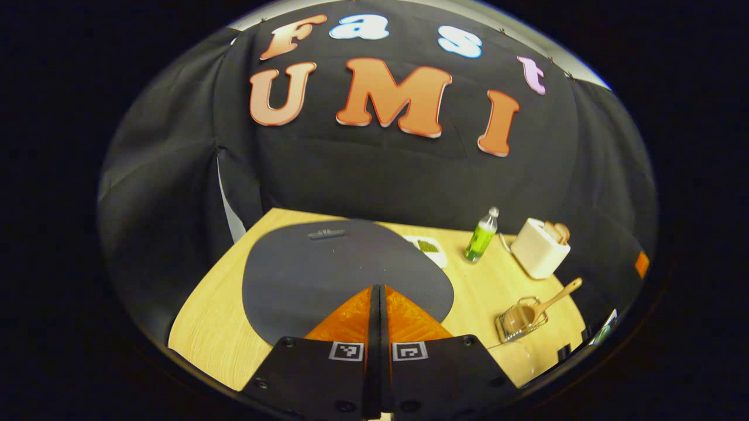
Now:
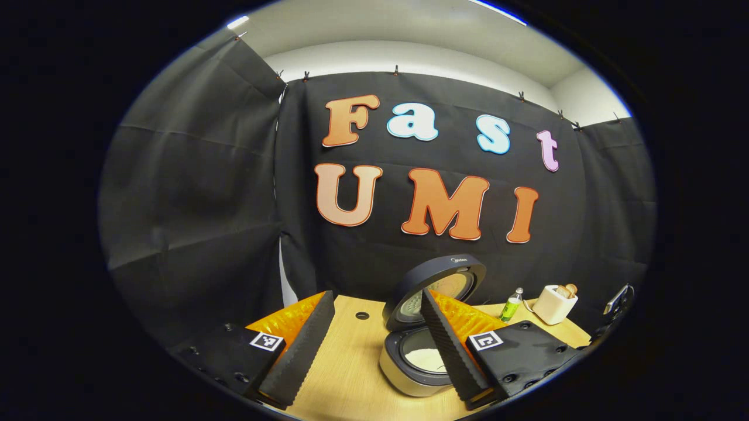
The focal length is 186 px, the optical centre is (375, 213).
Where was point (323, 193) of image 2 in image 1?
[256, 98]
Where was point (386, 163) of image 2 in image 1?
[323, 60]
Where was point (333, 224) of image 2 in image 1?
[264, 126]
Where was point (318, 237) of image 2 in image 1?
[255, 146]
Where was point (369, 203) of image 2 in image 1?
[300, 96]
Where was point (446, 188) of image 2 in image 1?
[393, 76]
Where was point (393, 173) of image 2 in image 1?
[330, 67]
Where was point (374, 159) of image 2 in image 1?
[310, 59]
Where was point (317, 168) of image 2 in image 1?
[252, 78]
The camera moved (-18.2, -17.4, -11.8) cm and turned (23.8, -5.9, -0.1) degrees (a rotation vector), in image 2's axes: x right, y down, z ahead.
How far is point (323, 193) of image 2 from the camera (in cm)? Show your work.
Same point in image 1: (256, 98)
Lens distortion: too large to triangulate
Depth by eye ≈ 85.1 cm
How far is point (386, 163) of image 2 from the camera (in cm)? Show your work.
Same point in image 1: (323, 60)
Lens distortion: too large to triangulate
Depth by eye ≈ 78.0 cm
